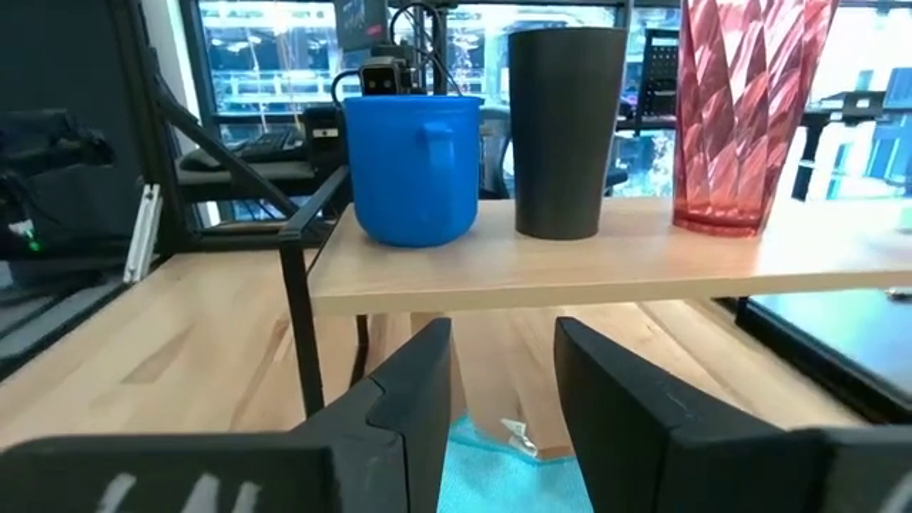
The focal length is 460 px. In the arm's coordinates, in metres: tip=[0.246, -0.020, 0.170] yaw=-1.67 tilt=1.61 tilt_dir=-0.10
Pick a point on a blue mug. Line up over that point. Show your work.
Blue mug: at (413, 133)
Where the gripper would land: below the picture
Offset right in the picture ≈ -0.041 m
Offset up in the picture ≈ 0.168 m
Picture right, in the arm's axes = (cos(yaw), sin(yaw)) = (cos(-1.67), sin(-1.67)) = (-0.099, -0.995)
Picture up, in the arm's axes = (-sin(yaw), cos(yaw)) = (0.995, -0.099)
Move = offset right × picture right + offset up × picture up = -0.041 × (-0.099, -0.995) + 0.168 × (0.995, -0.099) = (0.171, 0.024) m
Goal = tip + move = (0.246, -0.020) + (0.171, 0.024) = (0.417, 0.004) m
Distance to move = √(0.171² + 0.024²) = 0.173 m
Lined up to begin with (within 0.02 m)? 0.173 ≥ 0.02, so no
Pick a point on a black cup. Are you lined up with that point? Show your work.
Black cup: at (565, 59)
Where the gripper would land: below the picture
Offset right in the picture ≈ 0.045 m
Offset up in the picture ≈ 0.193 m
Picture right, in the arm's axes = (cos(yaw), sin(yaw)) = (cos(-1.67), sin(-1.67)) = (-0.099, -0.995)
Picture up, in the arm's axes = (-sin(yaw), cos(yaw)) = (0.995, -0.099)
Move = offset right × picture right + offset up × picture up = 0.045 × (-0.099, -0.995) + 0.193 × (0.995, -0.099) = (0.188, -0.064) m
Goal = tip + move = (0.246, -0.020) + (0.188, -0.064) = (0.434, -0.084) m
Distance to move = √(0.188² + (-0.064)²) = 0.199 m
Lined up (within 0.02 m)? 0.199 ≥ 0.02, so no
